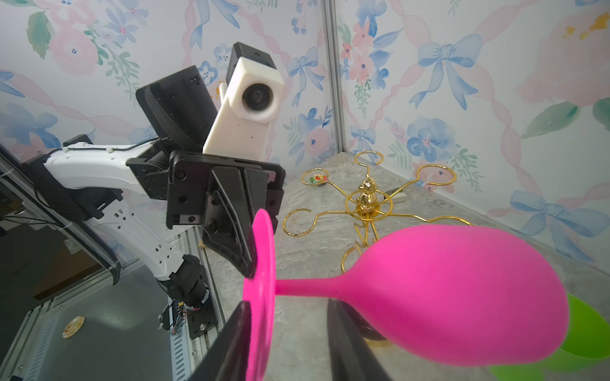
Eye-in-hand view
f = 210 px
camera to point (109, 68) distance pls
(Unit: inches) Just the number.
21.1
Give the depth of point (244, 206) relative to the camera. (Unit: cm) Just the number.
14.1
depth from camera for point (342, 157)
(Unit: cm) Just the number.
96.6
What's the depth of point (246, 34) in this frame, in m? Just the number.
0.649
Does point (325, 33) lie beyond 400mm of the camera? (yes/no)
Yes
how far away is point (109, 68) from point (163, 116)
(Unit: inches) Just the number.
20.3
